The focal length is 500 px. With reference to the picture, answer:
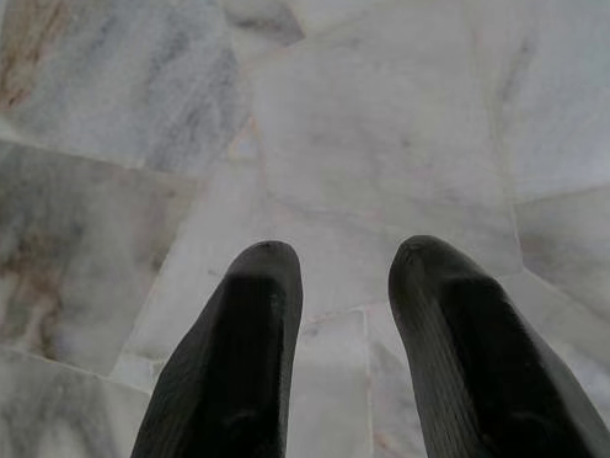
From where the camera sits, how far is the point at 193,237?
0.759 metres

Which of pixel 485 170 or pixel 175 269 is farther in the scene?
pixel 175 269

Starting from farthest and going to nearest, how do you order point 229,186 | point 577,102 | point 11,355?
point 11,355 → point 229,186 → point 577,102

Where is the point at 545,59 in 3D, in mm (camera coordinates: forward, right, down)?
(650, 317, -223)

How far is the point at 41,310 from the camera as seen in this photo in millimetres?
830

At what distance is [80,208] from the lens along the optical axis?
0.812 meters

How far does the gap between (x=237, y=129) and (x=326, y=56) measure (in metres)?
0.167

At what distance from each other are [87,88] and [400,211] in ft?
1.762

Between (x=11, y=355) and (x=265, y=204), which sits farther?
(x=11, y=355)

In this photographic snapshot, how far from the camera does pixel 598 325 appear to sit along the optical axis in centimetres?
63.5

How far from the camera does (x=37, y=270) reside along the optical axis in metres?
0.832

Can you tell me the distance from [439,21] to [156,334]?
61.7cm

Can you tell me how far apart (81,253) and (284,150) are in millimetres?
375

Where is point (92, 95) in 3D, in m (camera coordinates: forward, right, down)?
(0.804, -0.342, -0.215)

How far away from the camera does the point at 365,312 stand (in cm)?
70.0

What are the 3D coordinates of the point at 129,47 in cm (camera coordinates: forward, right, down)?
(78.7, -27.7, -28.7)

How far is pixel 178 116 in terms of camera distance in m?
0.764

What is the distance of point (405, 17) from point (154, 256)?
1.671 feet

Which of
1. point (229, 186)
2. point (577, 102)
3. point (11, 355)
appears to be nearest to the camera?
point (577, 102)

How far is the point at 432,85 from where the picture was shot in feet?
2.234

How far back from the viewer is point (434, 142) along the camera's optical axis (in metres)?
0.681

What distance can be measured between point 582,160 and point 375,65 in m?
0.301
